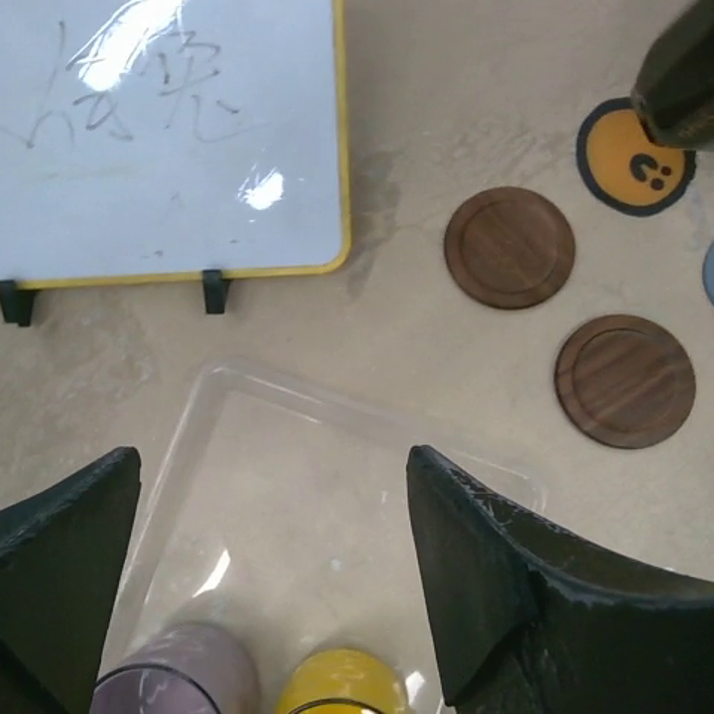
Move the dark brown coaster at (622, 368), not the camera: which way, horizontally, gets it centred in the image? Return JSON.
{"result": "left"}
Considering only width, is the dark brown coaster at (622, 368) too wide to pass between fingers opened to 14 centimeters? Return JSON.
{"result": false}
